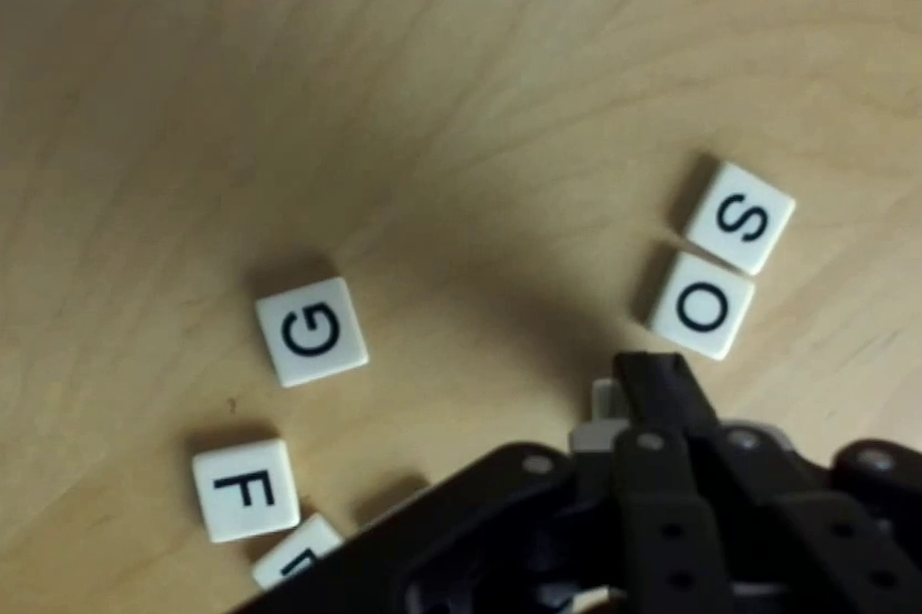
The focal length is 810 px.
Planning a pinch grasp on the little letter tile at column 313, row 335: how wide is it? Roughly 2 centimeters.
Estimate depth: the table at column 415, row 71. 17 centimeters.
